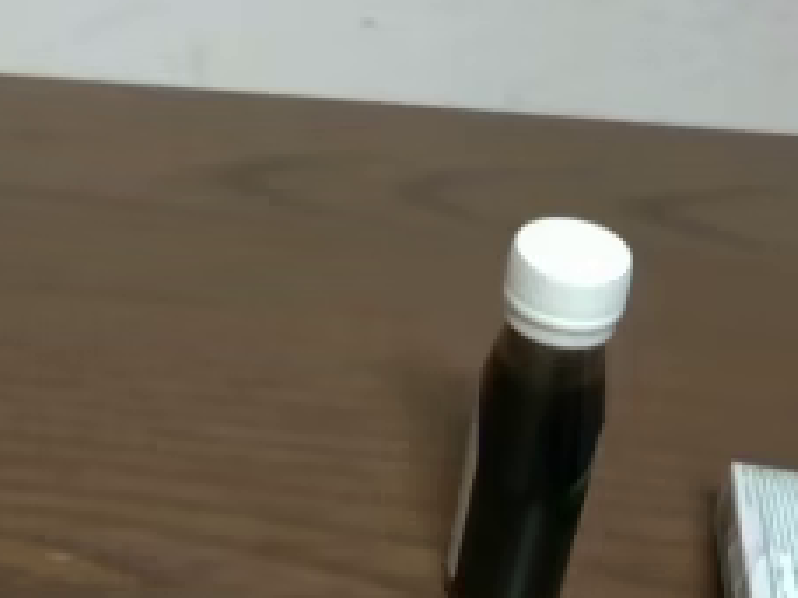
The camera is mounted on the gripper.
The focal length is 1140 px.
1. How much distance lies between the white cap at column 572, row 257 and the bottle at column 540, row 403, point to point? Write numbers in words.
Thirty-eight millimetres.
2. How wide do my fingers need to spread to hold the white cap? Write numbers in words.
Twenty-seven millimetres.
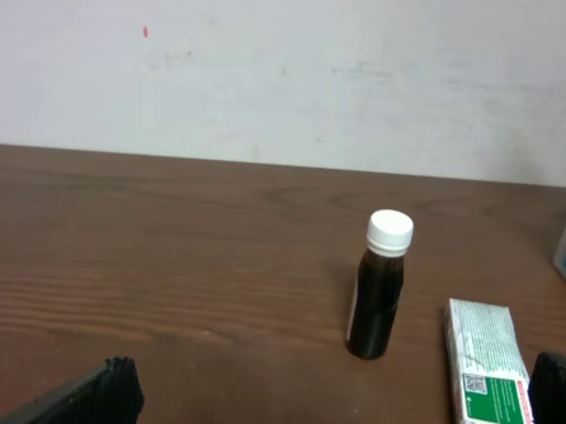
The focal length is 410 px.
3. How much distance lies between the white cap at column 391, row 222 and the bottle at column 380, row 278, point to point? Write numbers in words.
Thirty-nine millimetres.
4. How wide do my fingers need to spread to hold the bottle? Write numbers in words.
Thirty-two millimetres.
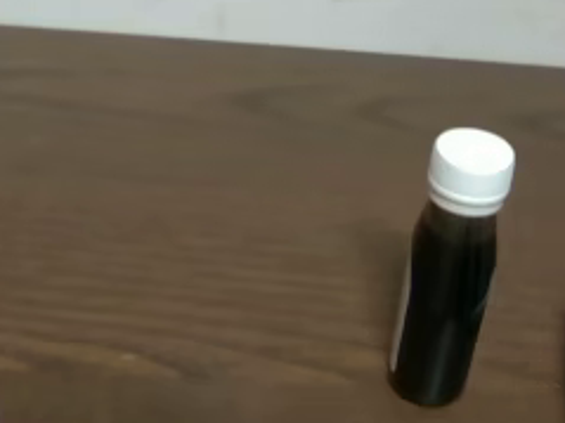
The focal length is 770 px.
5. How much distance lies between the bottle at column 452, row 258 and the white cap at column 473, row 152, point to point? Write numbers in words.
Forty millimetres.
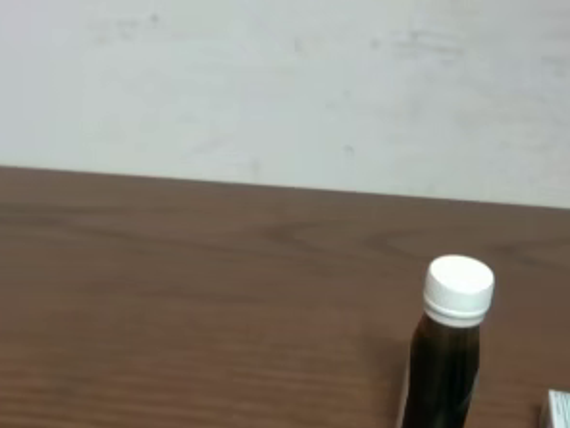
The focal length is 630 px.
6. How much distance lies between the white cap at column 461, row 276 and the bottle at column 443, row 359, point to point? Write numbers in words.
Thirty-nine millimetres.
